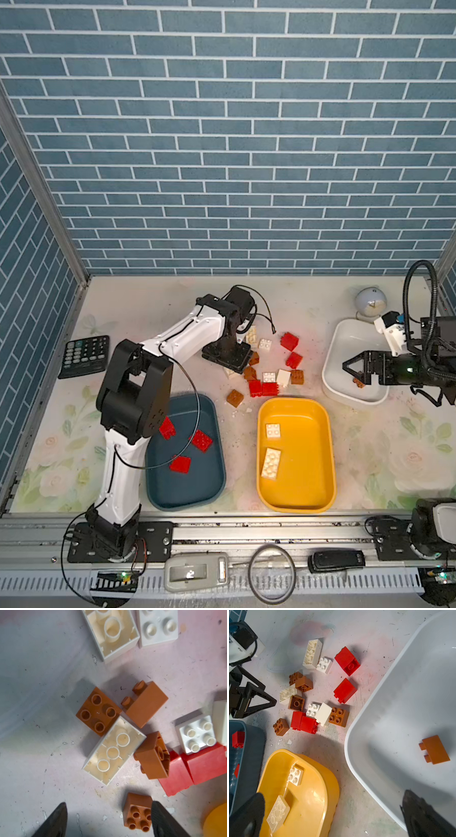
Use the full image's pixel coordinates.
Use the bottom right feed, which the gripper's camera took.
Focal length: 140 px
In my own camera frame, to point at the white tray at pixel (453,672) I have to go up.
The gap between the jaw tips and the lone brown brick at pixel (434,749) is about seven inches.
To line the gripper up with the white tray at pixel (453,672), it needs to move seven inches to the right.
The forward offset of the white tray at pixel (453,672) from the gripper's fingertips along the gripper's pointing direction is six inches.
